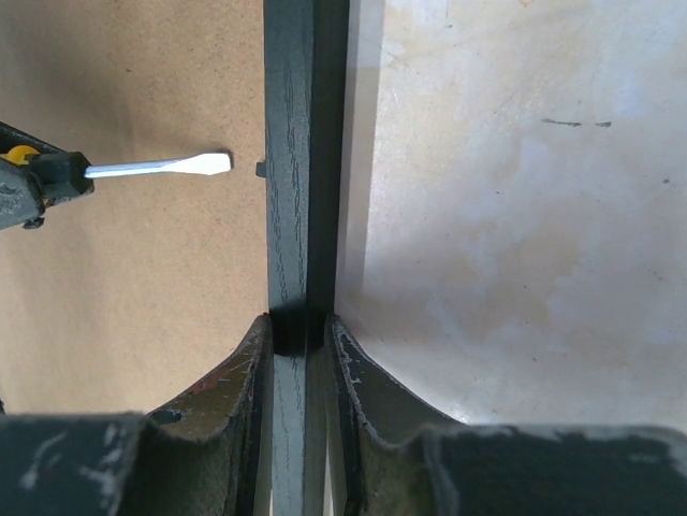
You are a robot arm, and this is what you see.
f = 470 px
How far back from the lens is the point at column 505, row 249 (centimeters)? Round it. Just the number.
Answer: 11
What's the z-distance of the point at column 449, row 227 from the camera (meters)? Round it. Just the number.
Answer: 0.12
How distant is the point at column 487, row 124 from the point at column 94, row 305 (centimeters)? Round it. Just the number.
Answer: 21
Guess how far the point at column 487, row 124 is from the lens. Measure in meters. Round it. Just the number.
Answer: 0.10
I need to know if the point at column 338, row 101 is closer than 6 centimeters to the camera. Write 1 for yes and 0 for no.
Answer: 0
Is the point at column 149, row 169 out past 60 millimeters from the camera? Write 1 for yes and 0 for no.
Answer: 1
